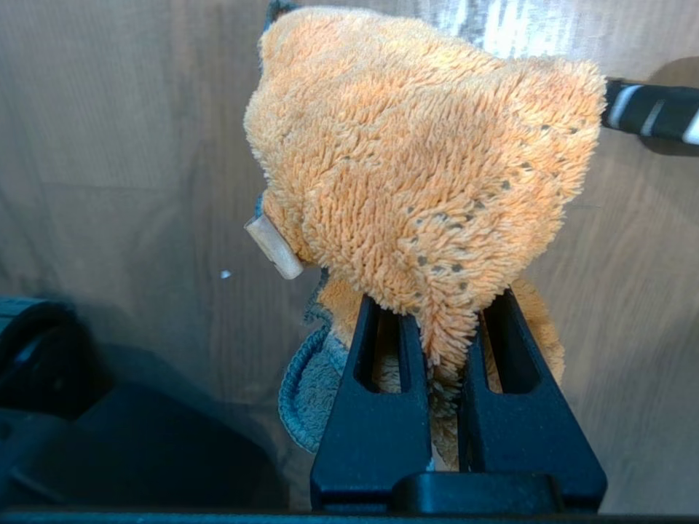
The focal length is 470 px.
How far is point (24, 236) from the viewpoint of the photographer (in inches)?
18.85

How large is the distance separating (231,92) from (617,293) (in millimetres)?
386

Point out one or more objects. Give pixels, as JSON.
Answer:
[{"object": "cloth", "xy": [420, 181]}]

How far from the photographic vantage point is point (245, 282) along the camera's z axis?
1.542 ft

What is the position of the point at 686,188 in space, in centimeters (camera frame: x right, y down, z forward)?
(28.3, -6.1, 36.5)

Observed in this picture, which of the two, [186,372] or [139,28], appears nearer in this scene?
[139,28]

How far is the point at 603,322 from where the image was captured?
16.66 inches

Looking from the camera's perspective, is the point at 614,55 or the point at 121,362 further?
the point at 121,362

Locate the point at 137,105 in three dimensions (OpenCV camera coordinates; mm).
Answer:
(-179, -133, 418)

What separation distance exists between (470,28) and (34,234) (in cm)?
44.2

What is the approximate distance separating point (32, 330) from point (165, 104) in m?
0.239

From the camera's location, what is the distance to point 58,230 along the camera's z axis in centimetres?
47.3

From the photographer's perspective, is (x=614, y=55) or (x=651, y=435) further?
(x=651, y=435)

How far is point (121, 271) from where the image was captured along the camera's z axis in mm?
482

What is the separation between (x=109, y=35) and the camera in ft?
1.308

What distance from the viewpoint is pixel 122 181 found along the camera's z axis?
1.464 ft

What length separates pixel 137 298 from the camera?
49.2 cm

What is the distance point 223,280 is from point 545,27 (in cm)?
36.1
